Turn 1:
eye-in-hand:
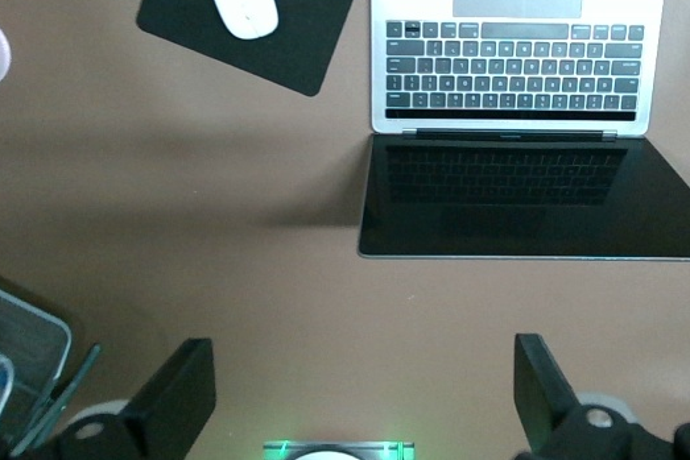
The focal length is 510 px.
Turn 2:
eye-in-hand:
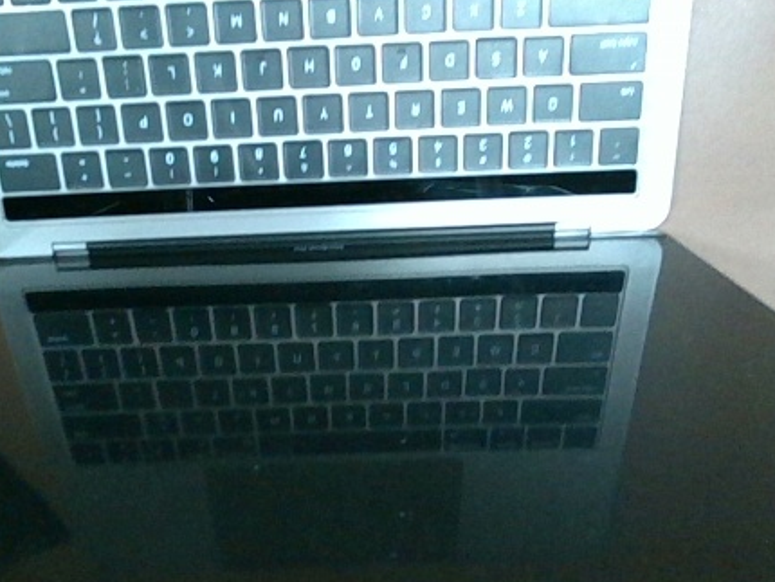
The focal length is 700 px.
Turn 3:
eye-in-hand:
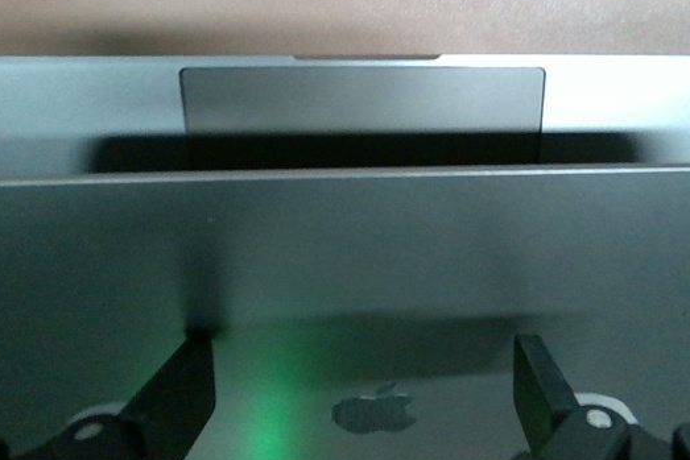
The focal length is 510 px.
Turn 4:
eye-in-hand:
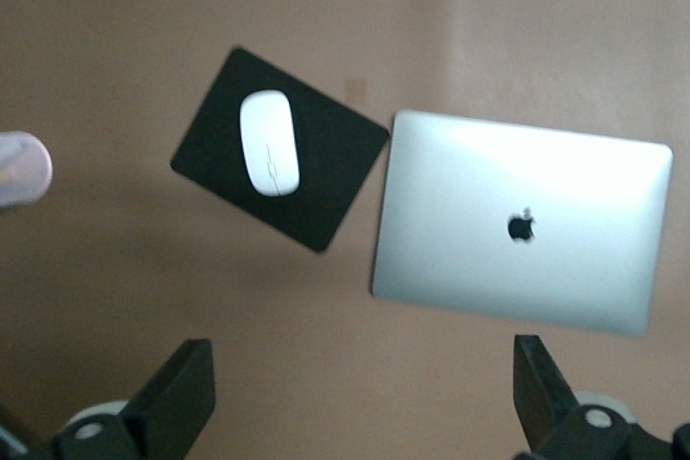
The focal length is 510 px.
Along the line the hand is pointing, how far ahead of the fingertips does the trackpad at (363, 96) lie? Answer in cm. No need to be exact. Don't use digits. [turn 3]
four centimetres

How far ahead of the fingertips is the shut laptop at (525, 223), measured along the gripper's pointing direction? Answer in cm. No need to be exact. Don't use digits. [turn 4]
thirty-nine centimetres

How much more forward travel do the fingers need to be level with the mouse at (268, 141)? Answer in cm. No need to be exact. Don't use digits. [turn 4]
forty centimetres

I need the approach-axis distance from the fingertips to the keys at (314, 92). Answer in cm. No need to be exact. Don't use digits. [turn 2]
thirteen centimetres

